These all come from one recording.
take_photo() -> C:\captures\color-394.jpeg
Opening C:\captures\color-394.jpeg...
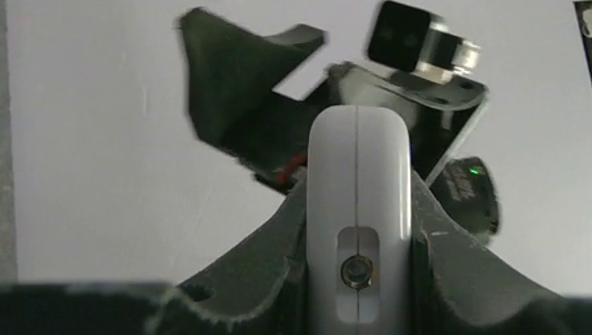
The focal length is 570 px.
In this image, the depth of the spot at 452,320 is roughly 6.5 cm.
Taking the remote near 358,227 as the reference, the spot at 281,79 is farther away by 23.3 cm.
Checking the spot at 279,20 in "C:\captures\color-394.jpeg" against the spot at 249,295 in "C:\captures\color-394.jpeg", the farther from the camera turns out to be the spot at 279,20 in "C:\captures\color-394.jpeg".
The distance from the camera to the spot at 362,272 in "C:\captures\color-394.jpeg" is 8.8 cm.
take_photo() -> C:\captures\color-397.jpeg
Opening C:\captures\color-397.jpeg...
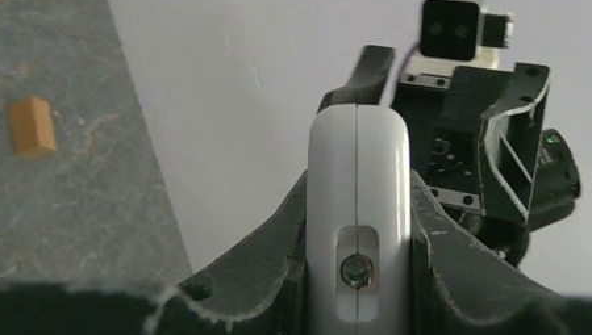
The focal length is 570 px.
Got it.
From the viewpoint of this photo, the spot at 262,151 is 89.2 cm away.
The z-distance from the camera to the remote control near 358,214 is 9.0 cm.
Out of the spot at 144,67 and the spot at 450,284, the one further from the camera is the spot at 144,67.
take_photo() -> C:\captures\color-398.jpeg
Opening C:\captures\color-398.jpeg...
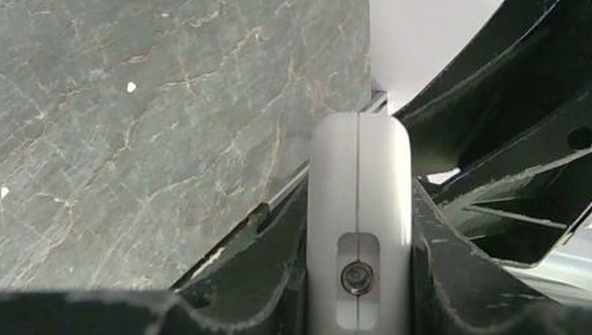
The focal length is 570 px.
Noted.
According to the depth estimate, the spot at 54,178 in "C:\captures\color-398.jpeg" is 31.9 cm from the camera.
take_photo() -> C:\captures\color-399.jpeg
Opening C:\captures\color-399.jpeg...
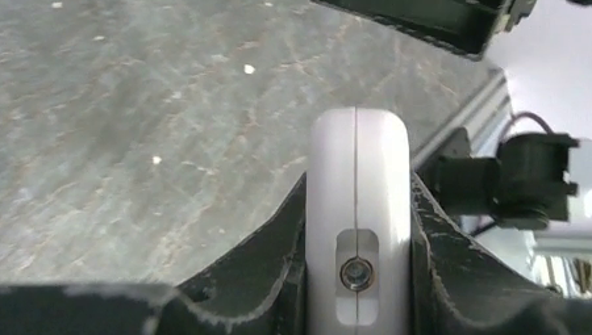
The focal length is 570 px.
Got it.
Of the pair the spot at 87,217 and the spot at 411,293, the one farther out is the spot at 87,217.
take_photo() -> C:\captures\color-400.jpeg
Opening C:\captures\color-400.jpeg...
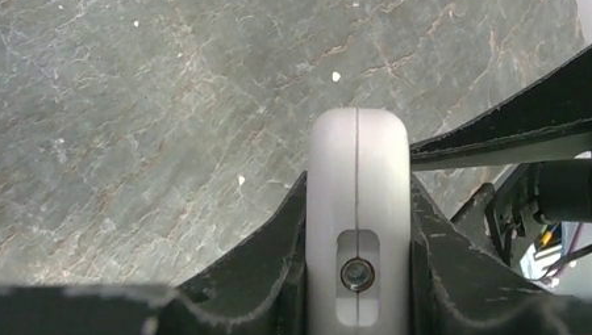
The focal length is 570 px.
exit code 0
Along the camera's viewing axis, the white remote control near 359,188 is 8.7 cm out.
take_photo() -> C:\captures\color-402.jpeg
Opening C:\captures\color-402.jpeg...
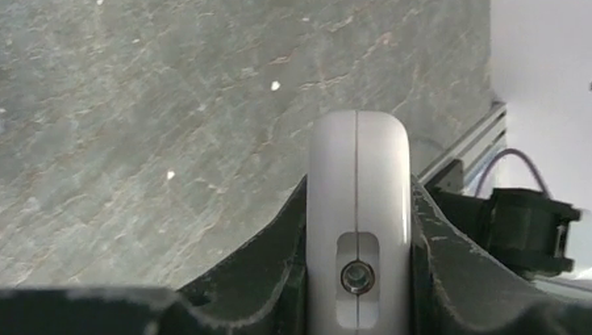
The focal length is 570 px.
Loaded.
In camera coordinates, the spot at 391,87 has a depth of 50.9 cm.
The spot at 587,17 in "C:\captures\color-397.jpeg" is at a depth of 81.5 cm.
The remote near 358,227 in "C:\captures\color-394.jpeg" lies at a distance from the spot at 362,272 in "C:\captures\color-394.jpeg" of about 0.7 cm.
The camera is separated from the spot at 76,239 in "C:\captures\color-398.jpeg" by 34.0 cm.
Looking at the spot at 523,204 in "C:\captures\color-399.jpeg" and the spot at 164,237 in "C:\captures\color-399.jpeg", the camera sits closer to the spot at 164,237 in "C:\captures\color-399.jpeg".
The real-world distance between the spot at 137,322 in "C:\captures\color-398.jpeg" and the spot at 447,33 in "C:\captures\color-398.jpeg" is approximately 79.1 cm.
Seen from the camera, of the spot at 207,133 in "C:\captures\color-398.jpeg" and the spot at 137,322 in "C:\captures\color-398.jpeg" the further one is the spot at 207,133 in "C:\captures\color-398.jpeg".
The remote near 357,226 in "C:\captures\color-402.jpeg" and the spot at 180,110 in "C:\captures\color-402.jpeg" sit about 24.0 cm from each other.
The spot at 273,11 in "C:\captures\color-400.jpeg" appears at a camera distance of 32.6 cm.
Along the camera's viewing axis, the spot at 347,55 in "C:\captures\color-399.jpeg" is 49.1 cm out.
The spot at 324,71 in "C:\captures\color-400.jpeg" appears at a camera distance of 35.6 cm.
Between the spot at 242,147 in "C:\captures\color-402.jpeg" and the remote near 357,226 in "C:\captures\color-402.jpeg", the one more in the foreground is the remote near 357,226 in "C:\captures\color-402.jpeg".
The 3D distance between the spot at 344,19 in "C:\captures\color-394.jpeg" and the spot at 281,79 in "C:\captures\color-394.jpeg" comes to 64.3 cm.
